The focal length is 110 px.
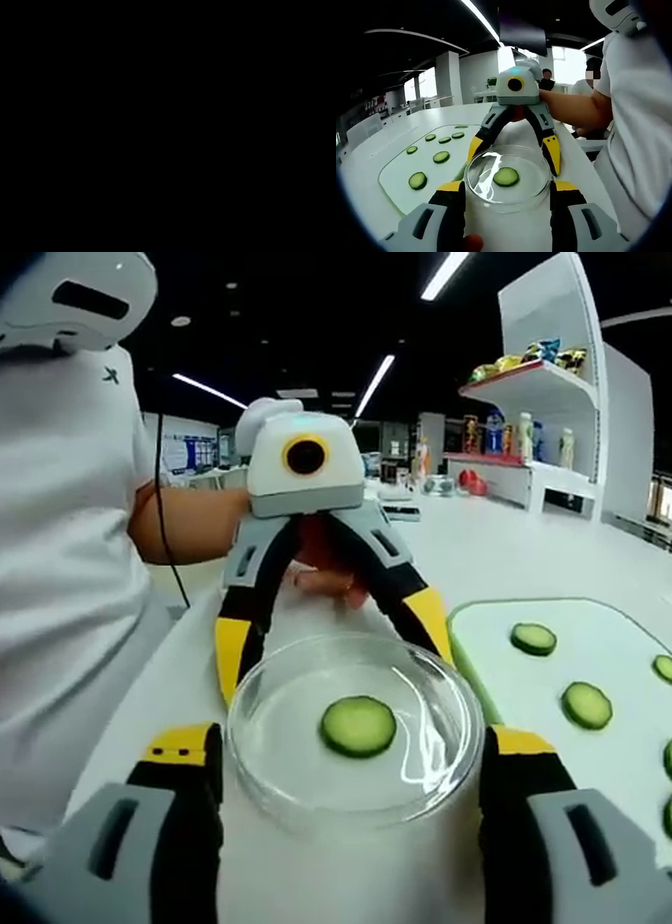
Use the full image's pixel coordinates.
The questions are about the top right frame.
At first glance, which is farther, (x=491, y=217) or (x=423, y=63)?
(x=423, y=63)

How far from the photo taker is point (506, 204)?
3.68 inches

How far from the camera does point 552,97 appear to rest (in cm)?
25.6

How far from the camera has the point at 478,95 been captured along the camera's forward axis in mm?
2230

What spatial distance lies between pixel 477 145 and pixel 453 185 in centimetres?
8.2

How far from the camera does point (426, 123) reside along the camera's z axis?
39.8 centimetres

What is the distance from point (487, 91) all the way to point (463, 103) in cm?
294.1

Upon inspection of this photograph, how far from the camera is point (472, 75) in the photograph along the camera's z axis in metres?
4.335

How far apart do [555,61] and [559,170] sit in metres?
4.876

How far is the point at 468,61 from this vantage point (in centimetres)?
416.8

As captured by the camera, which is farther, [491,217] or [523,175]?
[523,175]

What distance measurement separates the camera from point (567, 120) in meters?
0.260

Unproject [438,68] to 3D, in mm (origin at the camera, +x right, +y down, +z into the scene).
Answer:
(-2841, -2412, 3436)

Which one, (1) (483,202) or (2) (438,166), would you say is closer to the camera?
(1) (483,202)

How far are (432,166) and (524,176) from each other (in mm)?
147

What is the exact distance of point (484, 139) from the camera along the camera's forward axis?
0.170 metres

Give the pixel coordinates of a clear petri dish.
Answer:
(508, 205)

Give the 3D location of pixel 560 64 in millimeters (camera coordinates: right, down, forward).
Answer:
(2164, -2616, 3664)
